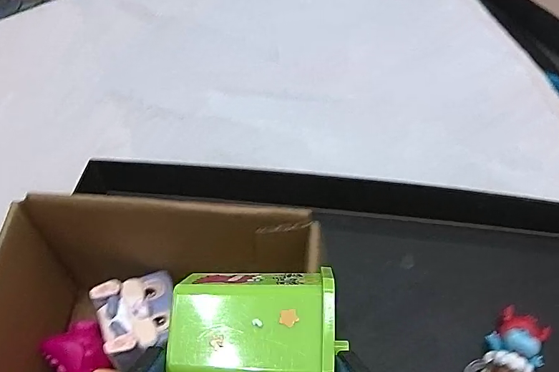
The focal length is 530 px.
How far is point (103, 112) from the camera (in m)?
0.43
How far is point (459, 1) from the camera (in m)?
0.47
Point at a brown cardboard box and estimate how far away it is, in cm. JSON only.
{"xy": [59, 245], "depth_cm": 28.1}
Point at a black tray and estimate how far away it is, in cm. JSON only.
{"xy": [429, 265], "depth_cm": 32.2}
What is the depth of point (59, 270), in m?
0.29
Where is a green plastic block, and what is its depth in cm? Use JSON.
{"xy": [250, 358], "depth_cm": 12.5}
